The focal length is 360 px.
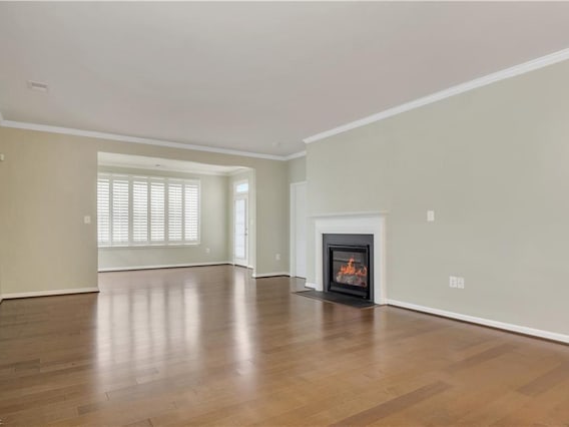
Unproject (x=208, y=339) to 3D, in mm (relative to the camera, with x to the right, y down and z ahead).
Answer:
(-722, 1202, 3487)

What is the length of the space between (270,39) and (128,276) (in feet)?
21.8

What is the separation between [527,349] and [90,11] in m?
4.44

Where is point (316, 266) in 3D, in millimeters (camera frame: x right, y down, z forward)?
(547, 910, 6287)

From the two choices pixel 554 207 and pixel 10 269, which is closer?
pixel 554 207

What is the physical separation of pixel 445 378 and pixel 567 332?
5.26ft

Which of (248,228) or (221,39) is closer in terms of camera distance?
(221,39)

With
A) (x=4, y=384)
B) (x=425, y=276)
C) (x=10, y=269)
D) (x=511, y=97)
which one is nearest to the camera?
(x=4, y=384)

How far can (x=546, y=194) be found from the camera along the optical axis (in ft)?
11.2

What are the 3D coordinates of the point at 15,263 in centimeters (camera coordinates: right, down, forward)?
(-406, 75, 555)

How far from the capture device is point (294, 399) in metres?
2.27

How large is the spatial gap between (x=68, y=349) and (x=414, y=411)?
289cm

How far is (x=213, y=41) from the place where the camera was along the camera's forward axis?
3.10 m

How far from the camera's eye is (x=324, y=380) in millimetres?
2548

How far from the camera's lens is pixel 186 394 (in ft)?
7.69

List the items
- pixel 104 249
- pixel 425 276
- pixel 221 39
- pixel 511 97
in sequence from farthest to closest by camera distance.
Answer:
pixel 104 249 → pixel 425 276 → pixel 511 97 → pixel 221 39

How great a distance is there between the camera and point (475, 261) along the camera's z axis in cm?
398

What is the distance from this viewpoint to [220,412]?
2.12 m

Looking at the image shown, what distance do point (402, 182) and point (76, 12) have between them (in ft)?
12.8

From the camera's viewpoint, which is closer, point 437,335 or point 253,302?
point 437,335

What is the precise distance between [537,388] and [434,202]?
2402mm

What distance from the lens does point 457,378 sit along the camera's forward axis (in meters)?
2.57

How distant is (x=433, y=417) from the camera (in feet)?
6.72
